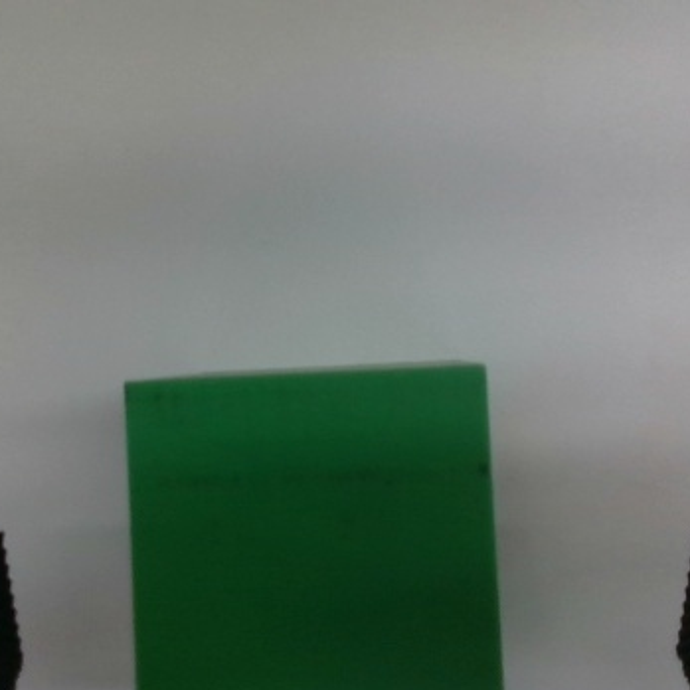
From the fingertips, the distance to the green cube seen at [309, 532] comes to 1.2 cm.
